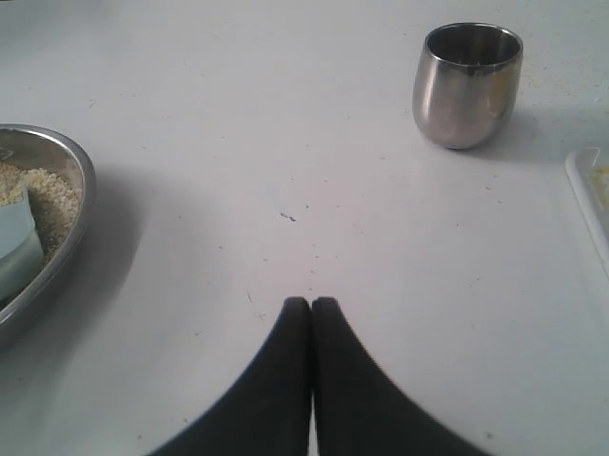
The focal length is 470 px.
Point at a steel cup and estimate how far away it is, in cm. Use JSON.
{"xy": [466, 85], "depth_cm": 31.4}
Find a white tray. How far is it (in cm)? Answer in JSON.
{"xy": [584, 185], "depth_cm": 32.0}
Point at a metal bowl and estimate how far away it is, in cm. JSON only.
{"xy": [85, 189], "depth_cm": 30.4}
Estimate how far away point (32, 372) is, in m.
0.256
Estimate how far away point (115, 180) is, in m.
0.372
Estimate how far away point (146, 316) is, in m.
0.276
